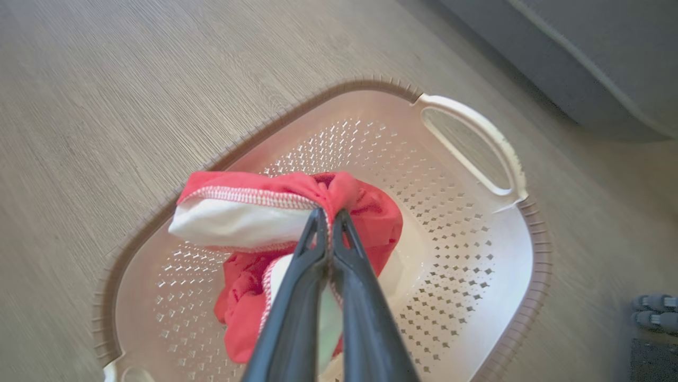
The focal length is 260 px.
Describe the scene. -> A gripper is holding a red and white piece of fabric over a pale plastic basket with perforated sides. The basket sits on a wood-look floor. Part of a gray object is visible in the upper right corner.
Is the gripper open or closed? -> The gripper is closed, pinching the fabric between its tips.
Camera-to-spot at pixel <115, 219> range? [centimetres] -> approx. 31.4 centimetres
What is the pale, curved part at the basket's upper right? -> A basket handle
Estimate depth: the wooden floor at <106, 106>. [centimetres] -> approx. 34.9 centimetres
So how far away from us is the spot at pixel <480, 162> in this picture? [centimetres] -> approx. 37.6 centimetres
